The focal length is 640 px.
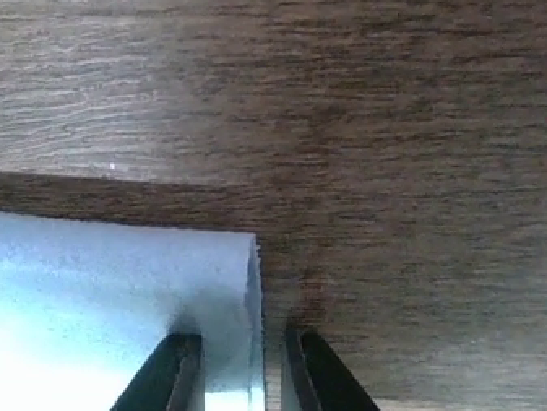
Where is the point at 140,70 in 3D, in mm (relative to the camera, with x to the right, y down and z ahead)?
(-16, -17, 76)

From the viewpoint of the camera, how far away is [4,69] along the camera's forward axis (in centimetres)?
7.8

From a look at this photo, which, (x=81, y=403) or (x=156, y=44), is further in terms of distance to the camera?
(x=81, y=403)

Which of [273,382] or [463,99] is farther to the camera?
[273,382]

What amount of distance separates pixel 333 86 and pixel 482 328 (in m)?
0.042

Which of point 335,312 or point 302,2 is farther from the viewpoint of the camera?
point 335,312

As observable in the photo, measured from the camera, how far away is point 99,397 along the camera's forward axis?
0.104 m

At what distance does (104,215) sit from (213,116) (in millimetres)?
23

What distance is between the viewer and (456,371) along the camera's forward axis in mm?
97

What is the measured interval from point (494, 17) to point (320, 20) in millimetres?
19

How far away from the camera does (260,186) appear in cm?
8.4

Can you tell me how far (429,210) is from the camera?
0.083 meters

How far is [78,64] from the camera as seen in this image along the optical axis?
77 millimetres

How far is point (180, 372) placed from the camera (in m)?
0.082

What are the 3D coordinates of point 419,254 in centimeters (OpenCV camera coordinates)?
(1.9, 0.6, 8.7)

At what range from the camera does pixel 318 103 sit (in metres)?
0.077

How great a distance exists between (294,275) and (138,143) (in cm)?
2.9

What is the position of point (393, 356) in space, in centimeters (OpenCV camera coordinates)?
(1.7, 2.2, 9.7)

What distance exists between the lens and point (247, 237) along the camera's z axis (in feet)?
0.287

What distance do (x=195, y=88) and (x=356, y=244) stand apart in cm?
3.0

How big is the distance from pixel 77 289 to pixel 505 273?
0.194 feet
